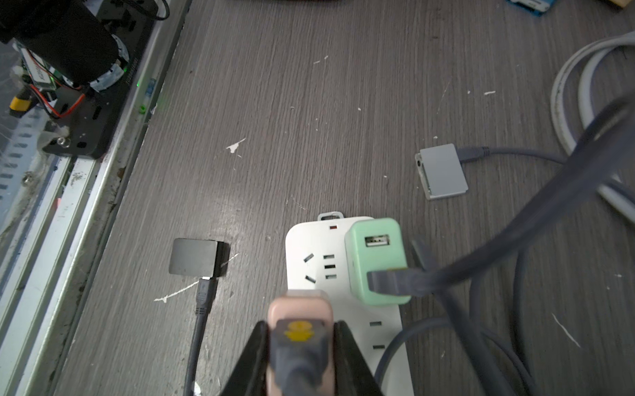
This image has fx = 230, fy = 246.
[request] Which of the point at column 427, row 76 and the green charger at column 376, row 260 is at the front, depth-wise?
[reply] the green charger at column 376, row 260
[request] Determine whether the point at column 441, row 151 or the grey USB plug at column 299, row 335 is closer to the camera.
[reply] the grey USB plug at column 299, row 335
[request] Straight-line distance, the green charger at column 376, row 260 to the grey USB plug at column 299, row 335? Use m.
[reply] roughly 0.055 meters
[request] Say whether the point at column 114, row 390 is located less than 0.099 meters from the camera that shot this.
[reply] no
